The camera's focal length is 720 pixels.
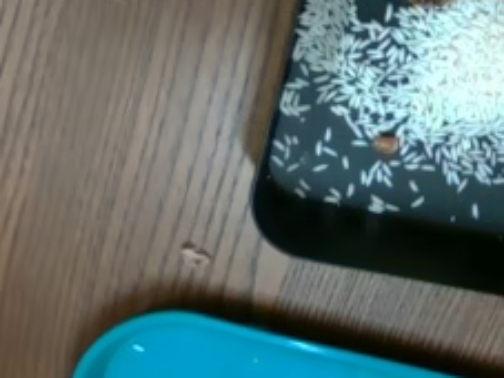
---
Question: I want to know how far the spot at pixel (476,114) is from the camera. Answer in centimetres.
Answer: Estimated at 30.0cm.

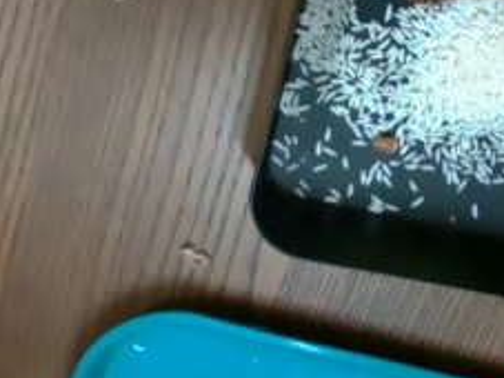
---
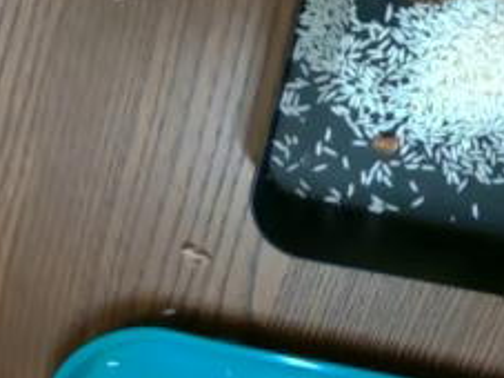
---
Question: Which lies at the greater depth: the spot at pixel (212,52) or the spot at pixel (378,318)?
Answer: the spot at pixel (378,318)

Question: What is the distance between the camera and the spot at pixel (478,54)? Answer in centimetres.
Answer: That's 29.0cm.

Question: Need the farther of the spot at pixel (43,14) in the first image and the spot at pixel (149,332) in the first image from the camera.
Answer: The spot at pixel (149,332) in the first image is farther.

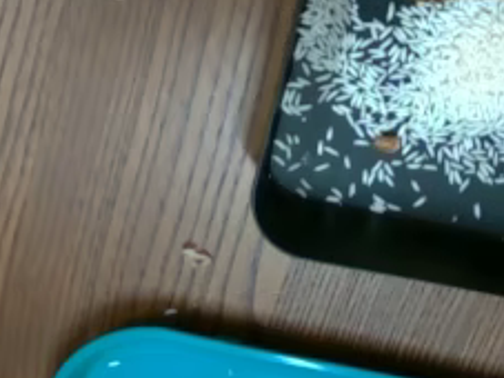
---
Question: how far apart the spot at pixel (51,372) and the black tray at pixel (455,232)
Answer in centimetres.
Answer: 19.5cm or so.

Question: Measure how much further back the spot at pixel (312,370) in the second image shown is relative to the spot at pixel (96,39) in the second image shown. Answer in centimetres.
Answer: About 5.6cm further away.

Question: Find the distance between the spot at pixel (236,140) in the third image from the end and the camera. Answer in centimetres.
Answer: Looks like 30.4cm.

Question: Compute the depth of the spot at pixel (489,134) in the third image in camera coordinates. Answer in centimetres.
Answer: I'd say 30.3cm.

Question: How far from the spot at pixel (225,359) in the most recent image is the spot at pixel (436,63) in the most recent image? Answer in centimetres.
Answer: Estimated: 16.2cm.

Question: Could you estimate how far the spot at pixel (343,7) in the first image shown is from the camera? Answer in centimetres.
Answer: 28.3cm from the camera.

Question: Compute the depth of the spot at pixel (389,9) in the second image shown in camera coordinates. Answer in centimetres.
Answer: The depth is 28.3cm.

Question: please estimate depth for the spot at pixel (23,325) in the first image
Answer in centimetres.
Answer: 33.3cm.

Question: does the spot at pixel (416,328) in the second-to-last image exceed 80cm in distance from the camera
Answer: nope

